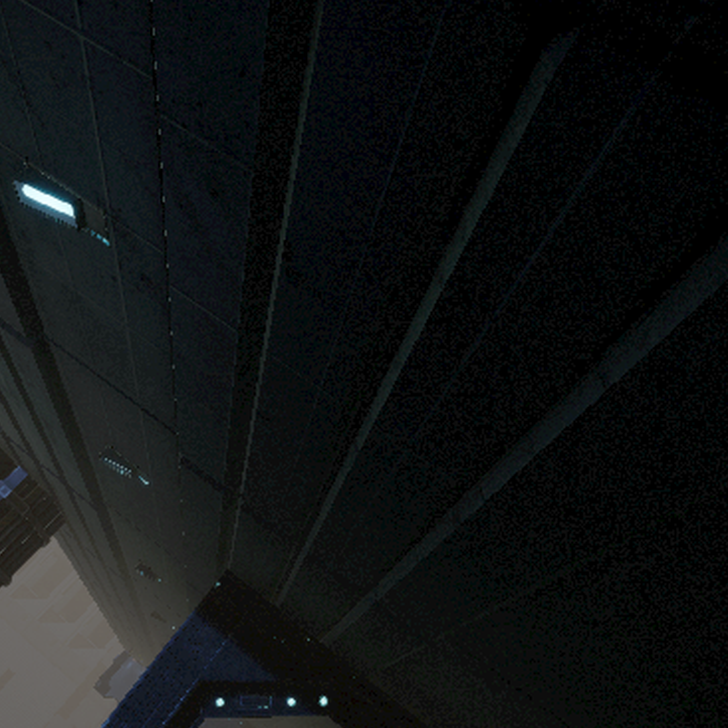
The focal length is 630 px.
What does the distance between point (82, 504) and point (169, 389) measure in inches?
320

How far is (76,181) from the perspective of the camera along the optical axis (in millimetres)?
4939

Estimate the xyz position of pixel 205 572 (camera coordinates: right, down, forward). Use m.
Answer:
(-2.82, 3.66, 10.68)

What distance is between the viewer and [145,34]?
3533mm

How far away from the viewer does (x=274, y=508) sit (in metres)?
6.72

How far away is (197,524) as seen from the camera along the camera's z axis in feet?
29.2

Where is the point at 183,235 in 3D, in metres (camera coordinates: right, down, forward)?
(-1.25, -0.87, 4.24)

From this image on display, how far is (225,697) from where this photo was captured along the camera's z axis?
8.76 m

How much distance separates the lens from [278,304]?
4.17m

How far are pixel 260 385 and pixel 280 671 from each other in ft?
19.1

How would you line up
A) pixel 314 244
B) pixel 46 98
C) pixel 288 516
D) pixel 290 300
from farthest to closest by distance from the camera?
1. pixel 288 516
2. pixel 46 98
3. pixel 290 300
4. pixel 314 244

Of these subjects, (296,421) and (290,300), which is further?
(296,421)

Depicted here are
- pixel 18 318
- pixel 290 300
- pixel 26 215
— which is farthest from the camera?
pixel 18 318

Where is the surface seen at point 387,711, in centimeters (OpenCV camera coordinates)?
(30, 504, 902)

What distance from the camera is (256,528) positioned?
7508 mm

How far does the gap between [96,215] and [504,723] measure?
24.2 ft

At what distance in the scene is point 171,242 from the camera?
4.38m

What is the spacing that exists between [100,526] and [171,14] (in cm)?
1298

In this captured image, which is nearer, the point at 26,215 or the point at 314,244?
the point at 314,244

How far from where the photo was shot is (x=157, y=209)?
4584 millimetres

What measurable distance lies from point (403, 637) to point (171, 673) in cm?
374

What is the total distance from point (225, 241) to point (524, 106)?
2.11 m

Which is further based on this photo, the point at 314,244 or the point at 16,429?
the point at 16,429
